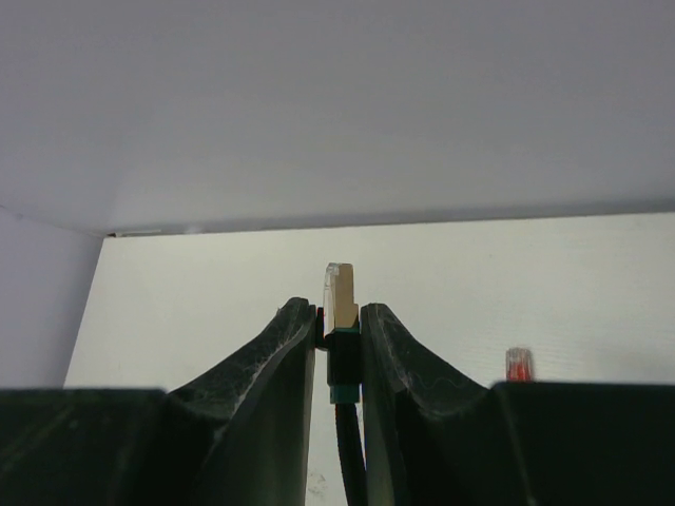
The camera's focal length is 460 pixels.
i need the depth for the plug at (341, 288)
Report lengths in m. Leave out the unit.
0.145
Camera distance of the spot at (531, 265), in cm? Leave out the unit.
28.2
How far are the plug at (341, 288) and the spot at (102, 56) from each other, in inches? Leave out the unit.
6.0
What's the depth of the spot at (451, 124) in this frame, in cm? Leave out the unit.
19.8
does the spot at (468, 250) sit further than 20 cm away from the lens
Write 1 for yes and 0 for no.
1
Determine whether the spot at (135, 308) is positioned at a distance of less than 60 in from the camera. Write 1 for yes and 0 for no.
1
